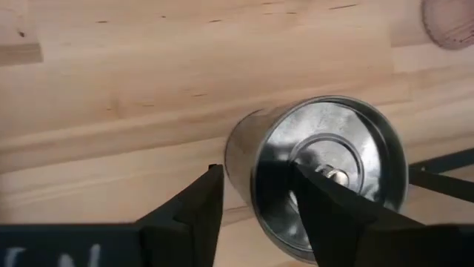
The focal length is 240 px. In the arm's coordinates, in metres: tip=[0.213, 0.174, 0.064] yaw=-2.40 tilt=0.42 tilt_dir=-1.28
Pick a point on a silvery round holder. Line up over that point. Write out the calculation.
Silvery round holder: at (328, 133)
Spot straight below the gripper: (261, 177)
Gap right in the image ≈ 0.031 m
Gap up in the image ≈ 0.020 m
Image right, in the arm's axes = (cos(yaw), sin(yaw)) = (cos(-2.40), sin(-2.40)) = (-0.737, -0.675)
Image up, in the arm's axes = (-sin(yaw), cos(yaw)) = (0.675, -0.737)
Move = gap right × image right + gap up × image up = 0.031 × (-0.737, -0.675) + 0.020 × (0.675, -0.737) = (-0.009, -0.036) m
Goal = tip + move = (0.213, 0.174) + (-0.009, -0.036) = (0.204, 0.138) m
Distance to move = √((-0.009)² + (-0.036)²) = 0.037 m
Lined up to begin with (within 0.02 m)? 0.037 ≥ 0.02, so no
